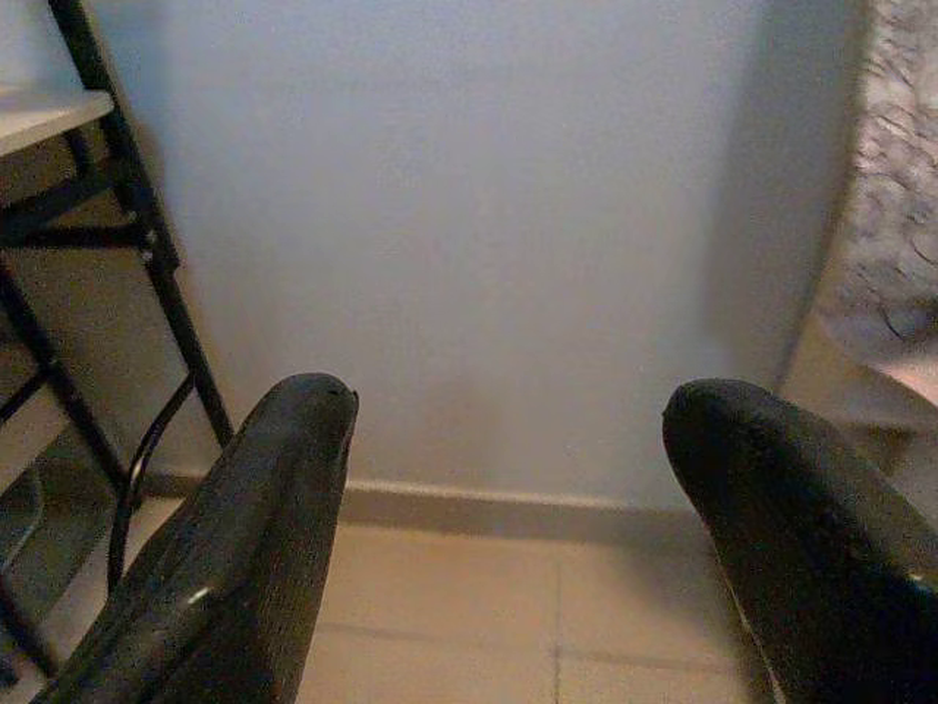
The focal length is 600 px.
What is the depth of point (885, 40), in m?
0.376
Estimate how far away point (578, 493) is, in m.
0.899
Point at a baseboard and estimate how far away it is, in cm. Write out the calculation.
Location: (493, 521)
Opposite edges: (525, 537), (528, 495)
Span in the image = sqrt((528 - 525)^2 + (537 - 495)^2) = 42 px
Actual span ≈ 6.4 cm
Distance from the camera = focal length * actual span / span in the image = 600 * 6.4 / 42 = 91.4 cm
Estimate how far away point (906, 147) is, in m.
0.374
